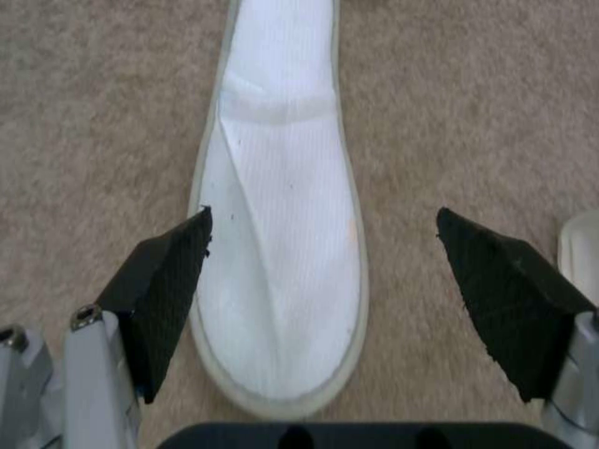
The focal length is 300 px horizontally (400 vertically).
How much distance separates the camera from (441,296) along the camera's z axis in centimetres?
20.9

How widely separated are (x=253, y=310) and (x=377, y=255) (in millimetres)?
94

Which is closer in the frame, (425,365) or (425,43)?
(425,365)

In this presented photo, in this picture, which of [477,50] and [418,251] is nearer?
[418,251]

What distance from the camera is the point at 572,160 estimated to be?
267 millimetres

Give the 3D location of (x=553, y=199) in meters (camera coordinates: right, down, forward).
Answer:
(0.215, -0.017, 0.250)

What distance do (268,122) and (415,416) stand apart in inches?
6.58

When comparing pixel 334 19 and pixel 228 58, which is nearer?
pixel 228 58

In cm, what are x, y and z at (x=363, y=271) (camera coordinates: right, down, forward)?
(3.9, 2.2, 18.5)

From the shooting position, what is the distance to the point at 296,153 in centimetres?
18.9

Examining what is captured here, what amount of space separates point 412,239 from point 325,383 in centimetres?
10.6

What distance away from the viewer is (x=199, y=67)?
229 millimetres

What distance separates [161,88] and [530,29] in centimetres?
36.8

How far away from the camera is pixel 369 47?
26.4 cm

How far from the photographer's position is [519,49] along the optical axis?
29.9 cm

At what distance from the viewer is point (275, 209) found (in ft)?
0.579

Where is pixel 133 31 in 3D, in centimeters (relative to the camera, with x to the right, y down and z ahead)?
(-12.9, -11.3, 22.9)

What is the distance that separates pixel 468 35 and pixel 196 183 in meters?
0.281

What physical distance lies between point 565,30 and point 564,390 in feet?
1.254

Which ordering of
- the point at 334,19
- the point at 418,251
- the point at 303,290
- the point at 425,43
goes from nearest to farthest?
the point at 303,290 → the point at 418,251 → the point at 334,19 → the point at 425,43

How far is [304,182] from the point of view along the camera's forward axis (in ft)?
0.603

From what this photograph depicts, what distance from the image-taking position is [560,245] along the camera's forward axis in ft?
0.755

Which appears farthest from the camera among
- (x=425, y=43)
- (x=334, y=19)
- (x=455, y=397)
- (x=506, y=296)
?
(x=425, y=43)
